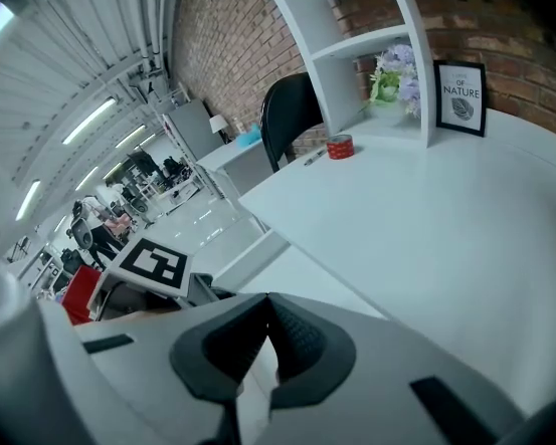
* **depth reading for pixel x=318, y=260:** 18.1 centimetres.
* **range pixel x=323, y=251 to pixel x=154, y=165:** 442.6 centimetres.
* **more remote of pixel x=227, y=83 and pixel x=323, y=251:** Pixel x=227, y=83.
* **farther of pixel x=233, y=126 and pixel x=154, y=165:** Pixel x=154, y=165.
